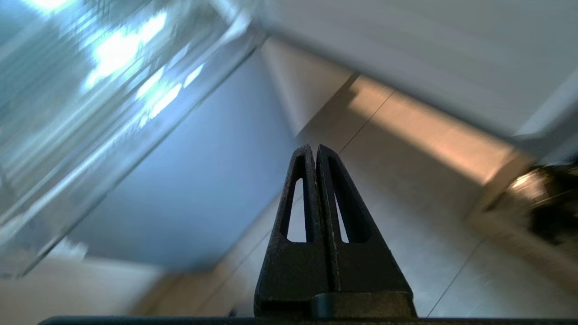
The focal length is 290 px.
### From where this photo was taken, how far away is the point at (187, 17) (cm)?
Along the camera's viewing axis, the point at (187, 17) is 54.9 centimetres out.

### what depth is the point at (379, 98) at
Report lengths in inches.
Looking through the camera, the point at (379, 98) is about 50.0 inches away.

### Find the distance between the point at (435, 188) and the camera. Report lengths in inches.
Measured from the camera, the point at (435, 188) is 42.8 inches away.

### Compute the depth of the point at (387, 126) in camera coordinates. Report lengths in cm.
The distance from the camera to the point at (387, 126) is 121.8 centimetres.

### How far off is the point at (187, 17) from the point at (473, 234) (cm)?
Measured in 3D, the distance from the point at (473, 234) to the point at (187, 17) is 108.4 centimetres.

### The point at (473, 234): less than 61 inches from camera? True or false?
true

